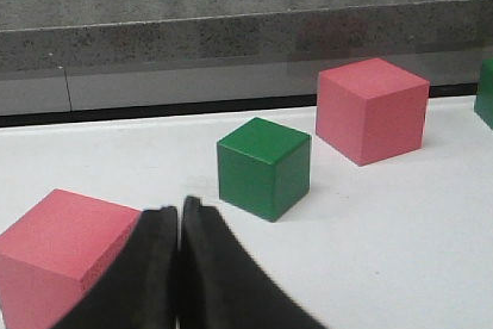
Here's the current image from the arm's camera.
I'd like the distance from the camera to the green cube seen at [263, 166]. The green cube seen at [263, 166] sits about 381 millimeters away.
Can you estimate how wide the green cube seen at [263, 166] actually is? 63 millimeters, roughly.
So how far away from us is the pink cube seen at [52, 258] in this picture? Maybe 294 millimeters.
